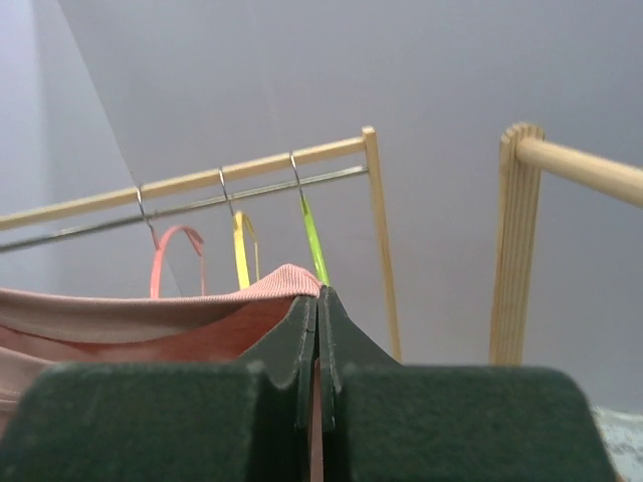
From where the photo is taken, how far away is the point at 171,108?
2.516 ft

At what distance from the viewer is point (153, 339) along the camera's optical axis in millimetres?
173

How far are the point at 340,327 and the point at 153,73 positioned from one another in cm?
79.7

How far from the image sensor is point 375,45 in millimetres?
598

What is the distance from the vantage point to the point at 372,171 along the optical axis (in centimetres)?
48.4

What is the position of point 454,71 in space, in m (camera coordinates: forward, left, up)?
(0.580, -0.196, 0.257)

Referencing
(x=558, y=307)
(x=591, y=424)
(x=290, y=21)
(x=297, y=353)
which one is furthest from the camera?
(x=558, y=307)

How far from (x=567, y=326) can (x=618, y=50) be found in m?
0.45

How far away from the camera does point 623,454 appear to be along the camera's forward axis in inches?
26.44

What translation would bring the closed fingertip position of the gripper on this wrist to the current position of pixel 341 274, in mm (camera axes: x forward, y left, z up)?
(674, -41, -42)

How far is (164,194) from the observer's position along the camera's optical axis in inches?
17.25

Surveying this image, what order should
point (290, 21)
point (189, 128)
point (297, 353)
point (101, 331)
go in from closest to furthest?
1. point (297, 353)
2. point (101, 331)
3. point (290, 21)
4. point (189, 128)

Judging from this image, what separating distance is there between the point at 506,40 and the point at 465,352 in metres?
0.57

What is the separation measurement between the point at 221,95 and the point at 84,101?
0.28 meters

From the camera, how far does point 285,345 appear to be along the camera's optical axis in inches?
3.47

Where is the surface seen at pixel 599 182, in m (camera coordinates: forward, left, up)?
(0.300, -0.213, 0.049)

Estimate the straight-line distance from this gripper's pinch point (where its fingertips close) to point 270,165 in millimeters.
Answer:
344

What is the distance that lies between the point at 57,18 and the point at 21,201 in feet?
1.12

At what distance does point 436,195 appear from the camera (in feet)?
2.21

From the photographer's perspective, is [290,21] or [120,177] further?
[120,177]

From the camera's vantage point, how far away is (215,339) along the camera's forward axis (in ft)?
0.54

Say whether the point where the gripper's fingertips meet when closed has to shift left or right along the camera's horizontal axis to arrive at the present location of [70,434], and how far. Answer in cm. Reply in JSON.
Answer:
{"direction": "left", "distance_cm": 1.8}

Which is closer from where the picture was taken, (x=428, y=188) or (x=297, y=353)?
(x=297, y=353)

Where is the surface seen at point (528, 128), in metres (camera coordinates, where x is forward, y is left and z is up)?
(0.433, -0.229, 0.130)

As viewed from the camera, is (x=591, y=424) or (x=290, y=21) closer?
(x=591, y=424)

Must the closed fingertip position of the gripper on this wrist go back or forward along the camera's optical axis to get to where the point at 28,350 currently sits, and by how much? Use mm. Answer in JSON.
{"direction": "forward", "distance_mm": 36}

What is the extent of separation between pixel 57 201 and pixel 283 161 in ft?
1.66
